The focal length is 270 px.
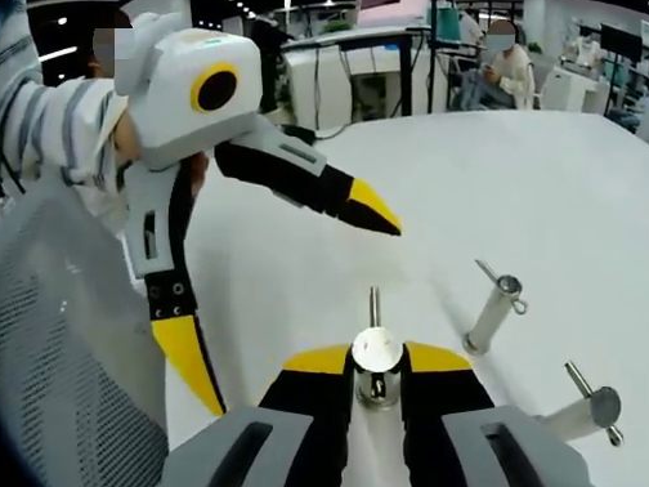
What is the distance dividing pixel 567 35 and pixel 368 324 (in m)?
5.886

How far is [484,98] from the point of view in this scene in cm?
157.2

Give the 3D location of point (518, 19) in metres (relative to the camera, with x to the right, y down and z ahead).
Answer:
(3.436, -4.221, 2.799)

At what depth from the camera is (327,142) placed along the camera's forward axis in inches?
15.79

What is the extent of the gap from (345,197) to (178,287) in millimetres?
114

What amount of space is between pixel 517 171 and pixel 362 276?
256 mm

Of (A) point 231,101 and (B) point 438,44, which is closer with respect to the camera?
(A) point 231,101

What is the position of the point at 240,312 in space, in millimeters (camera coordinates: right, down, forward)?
(-65, 52, 197)

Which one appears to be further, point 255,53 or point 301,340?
point 301,340

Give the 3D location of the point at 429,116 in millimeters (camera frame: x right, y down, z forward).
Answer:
(194, -242, 451)

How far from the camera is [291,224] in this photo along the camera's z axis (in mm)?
265

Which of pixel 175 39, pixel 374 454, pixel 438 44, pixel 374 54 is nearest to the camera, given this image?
pixel 175 39

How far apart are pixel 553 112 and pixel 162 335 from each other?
0.850 meters

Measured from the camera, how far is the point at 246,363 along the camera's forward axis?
0.165 m

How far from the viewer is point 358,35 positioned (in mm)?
399

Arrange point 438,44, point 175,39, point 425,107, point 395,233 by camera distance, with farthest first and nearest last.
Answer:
point 425,107 > point 438,44 > point 395,233 > point 175,39

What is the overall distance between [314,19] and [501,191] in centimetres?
564.8

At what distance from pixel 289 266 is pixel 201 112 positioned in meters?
0.141

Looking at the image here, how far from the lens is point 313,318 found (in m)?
0.185

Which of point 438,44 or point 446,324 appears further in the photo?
point 438,44

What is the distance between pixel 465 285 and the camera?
7.10 inches

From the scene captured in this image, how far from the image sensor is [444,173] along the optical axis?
0.969ft

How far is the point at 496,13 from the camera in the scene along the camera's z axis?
9.786ft
